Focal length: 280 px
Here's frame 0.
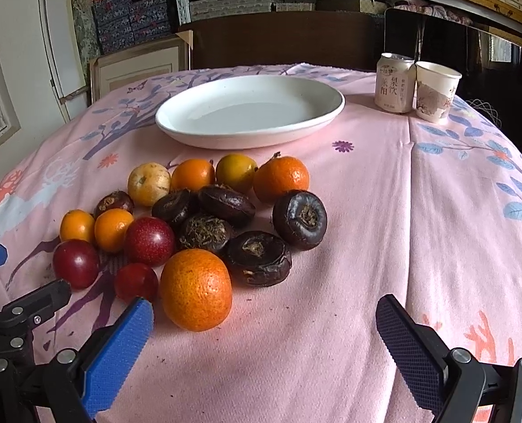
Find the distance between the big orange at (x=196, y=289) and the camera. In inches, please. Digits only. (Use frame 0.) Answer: 5.2
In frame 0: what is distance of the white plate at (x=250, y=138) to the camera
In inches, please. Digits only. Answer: 10.6
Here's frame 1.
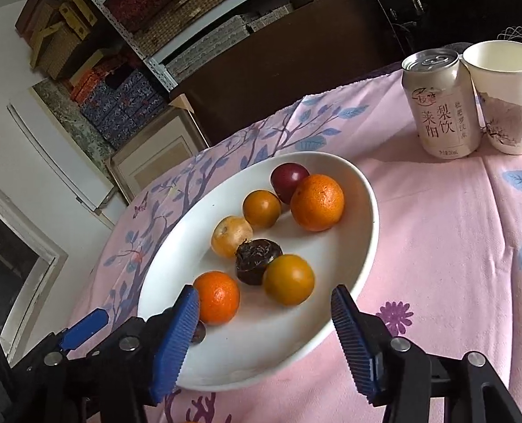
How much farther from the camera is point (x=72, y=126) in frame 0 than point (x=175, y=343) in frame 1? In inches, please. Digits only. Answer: 14.7
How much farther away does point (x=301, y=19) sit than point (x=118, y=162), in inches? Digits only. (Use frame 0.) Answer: 25.3
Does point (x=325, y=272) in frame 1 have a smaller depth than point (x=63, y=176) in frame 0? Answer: yes
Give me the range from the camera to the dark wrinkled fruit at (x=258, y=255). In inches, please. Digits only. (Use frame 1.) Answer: 8.8
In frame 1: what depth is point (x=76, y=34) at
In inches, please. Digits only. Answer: 37.9
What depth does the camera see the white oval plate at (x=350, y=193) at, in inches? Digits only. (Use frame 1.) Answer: 8.8
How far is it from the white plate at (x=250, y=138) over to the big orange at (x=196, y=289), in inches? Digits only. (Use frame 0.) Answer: 7.0
